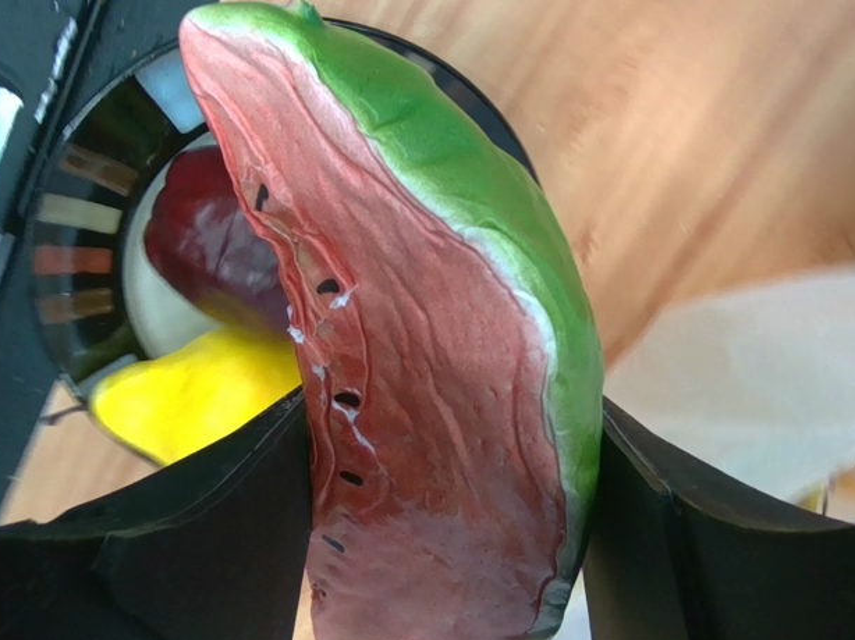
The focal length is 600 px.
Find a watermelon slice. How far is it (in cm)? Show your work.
Location: (443, 390)
Edge pixels: (295, 350), (581, 284)
Size in pixels = sqrt((581 - 295)^2 + (350 - 284)^2) = 294 px
Physical size: about 5.1 cm
Distance from the camera = focal length * physical size / size in pixels = 600 * 5.1 / 294 = 10.4 cm
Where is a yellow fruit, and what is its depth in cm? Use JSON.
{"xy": [191, 397], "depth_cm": 23.0}
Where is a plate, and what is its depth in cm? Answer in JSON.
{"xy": [80, 209], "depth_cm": 22.8}
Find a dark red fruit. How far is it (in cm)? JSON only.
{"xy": [204, 237], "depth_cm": 19.6}
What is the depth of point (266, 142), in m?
0.094
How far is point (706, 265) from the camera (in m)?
0.349
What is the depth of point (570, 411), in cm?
10.0
